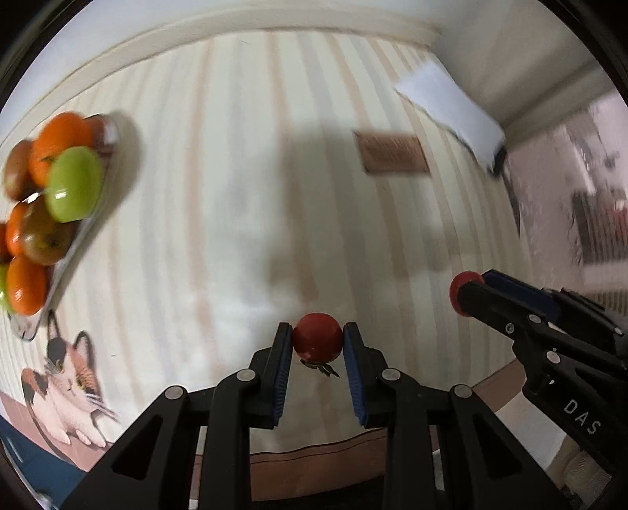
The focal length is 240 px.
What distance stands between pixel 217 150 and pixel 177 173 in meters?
0.041

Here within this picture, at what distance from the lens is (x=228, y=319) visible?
172 mm

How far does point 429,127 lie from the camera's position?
216mm

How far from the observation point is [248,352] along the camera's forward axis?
0.171 metres

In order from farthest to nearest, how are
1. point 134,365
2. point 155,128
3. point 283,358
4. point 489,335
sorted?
point 489,335 > point 155,128 > point 134,365 > point 283,358

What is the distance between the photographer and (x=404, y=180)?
0.203 metres

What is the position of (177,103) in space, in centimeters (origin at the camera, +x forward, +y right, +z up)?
(18.1, -14.6, 17.3)

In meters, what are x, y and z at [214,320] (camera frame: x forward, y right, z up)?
(0.170, -0.078, -0.042)

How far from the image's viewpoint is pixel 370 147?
20.2 centimetres

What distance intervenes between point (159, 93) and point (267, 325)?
0.923 ft

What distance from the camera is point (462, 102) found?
211mm

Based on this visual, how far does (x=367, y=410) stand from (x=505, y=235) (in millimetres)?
273

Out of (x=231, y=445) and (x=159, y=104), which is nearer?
(x=231, y=445)

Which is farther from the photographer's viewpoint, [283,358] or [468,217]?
[468,217]

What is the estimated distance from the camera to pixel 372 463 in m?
0.172

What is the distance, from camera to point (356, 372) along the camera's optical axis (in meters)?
0.082

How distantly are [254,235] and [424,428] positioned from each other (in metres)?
0.166

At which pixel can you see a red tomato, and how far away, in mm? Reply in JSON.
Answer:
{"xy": [317, 341], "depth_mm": 111}
